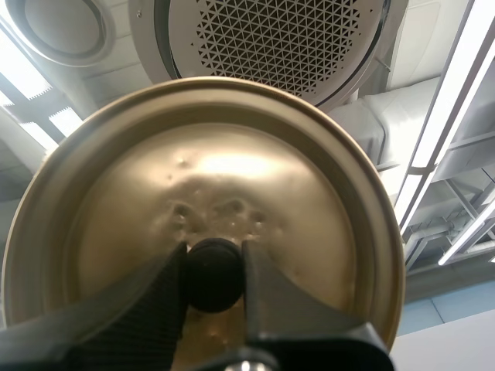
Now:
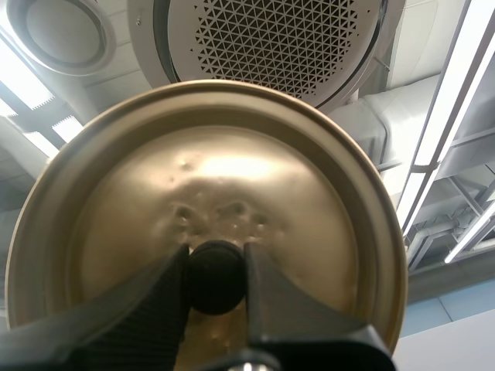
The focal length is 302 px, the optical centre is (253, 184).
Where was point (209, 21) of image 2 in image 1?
[211, 15]
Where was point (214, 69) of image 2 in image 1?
[214, 65]
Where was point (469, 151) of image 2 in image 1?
[467, 155]
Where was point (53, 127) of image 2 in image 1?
[50, 117]
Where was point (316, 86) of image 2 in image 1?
[316, 84]
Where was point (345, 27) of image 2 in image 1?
[347, 26]
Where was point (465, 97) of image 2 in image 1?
[464, 100]
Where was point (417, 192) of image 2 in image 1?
[413, 193]
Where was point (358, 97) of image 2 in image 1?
[357, 97]
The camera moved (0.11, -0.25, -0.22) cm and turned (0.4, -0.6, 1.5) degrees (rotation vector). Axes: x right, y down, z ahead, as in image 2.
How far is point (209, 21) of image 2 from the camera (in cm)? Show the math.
Same point in image 1: (211, 15)
Lens distortion: small
Without the rotation = (211, 15) rotated by (-0.4, 0.6, -1.5) degrees = (210, 19)
Parallax in y = 19 - 21 = -2 px, too small to triangulate
Estimated depth: about 85.2 cm
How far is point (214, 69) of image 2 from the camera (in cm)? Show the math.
Same point in image 1: (214, 65)
Lens distortion: small
Without the rotation = (214, 65) rotated by (-0.4, 0.6, -1.5) degrees = (214, 69)
Parallax in x = 214 - 214 = 0 px, too small to triangulate
Estimated depth: about 97.1 cm
